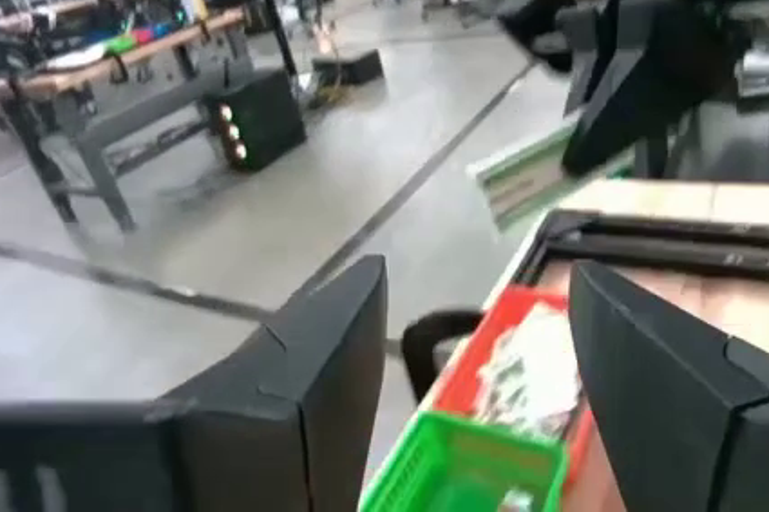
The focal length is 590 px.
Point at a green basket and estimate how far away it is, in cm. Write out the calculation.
Location: (462, 460)
Edges: (391, 462), (567, 462)
Span in the image = 567 − 391 = 176 px
True span ≈ 11.8 cm
Depth = focal length × true span / span in the image = 590 × 11.8 / 176 = 39.6 cm
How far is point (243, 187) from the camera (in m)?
3.305
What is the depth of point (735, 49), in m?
0.237
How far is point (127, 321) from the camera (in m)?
2.314
